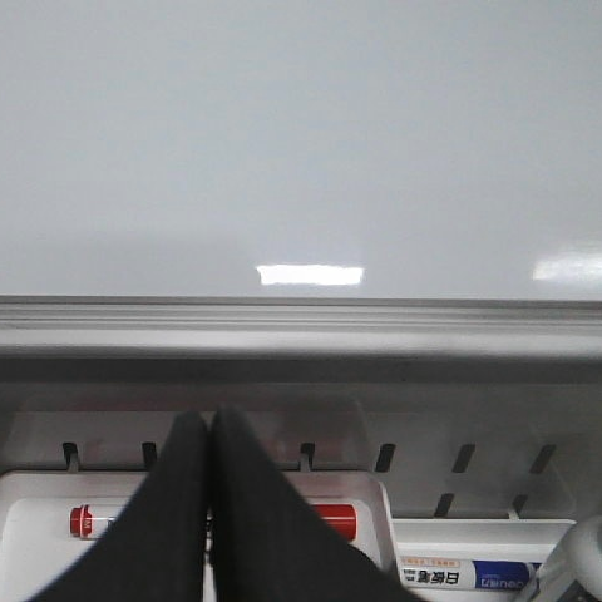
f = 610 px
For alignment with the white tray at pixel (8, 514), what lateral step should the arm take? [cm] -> left 10.4
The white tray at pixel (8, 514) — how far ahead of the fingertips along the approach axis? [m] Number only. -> 0.161
